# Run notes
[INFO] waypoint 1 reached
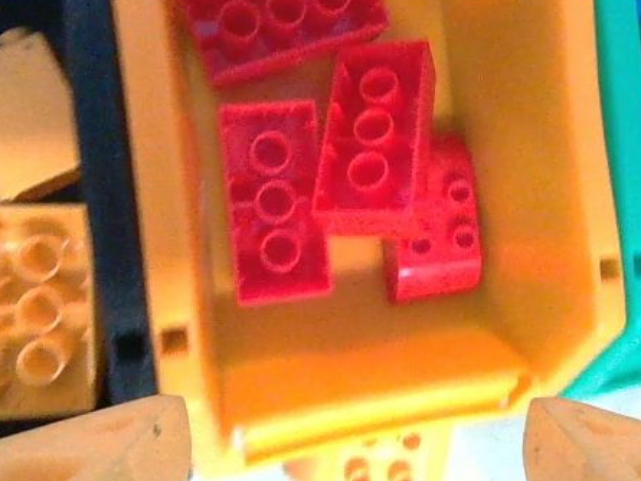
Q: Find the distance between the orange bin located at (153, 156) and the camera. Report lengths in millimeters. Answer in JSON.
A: {"estimate_mm": 126}
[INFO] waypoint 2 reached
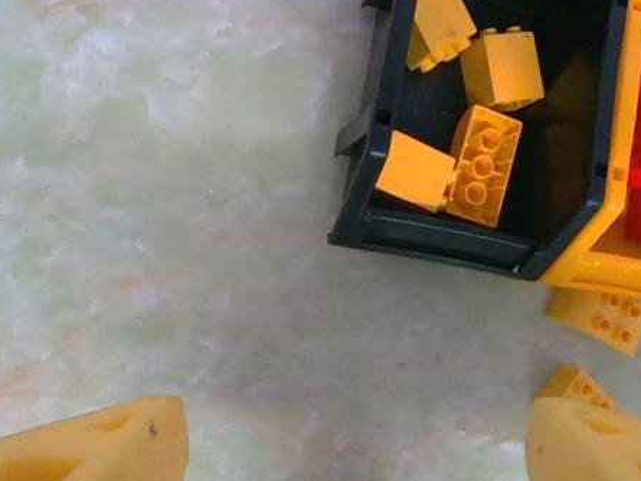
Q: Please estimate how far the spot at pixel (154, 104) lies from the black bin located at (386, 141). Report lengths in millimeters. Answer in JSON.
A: {"estimate_mm": 132}
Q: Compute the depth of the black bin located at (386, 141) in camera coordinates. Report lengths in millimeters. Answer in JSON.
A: {"estimate_mm": 244}
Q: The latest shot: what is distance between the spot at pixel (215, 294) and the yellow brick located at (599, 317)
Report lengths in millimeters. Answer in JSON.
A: {"estimate_mm": 222}
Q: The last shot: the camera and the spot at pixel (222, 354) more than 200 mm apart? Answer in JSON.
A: {"estimate": true}
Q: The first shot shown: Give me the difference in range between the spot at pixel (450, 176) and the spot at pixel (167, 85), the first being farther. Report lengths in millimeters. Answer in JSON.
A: {"estimate_mm": 73}
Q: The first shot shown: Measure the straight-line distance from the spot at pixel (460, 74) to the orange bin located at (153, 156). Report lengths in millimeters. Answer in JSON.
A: {"estimate_mm": 127}
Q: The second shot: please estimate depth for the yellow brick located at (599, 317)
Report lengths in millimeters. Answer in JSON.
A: {"estimate_mm": 327}
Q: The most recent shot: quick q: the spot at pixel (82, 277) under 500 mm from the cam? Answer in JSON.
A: {"estimate": true}
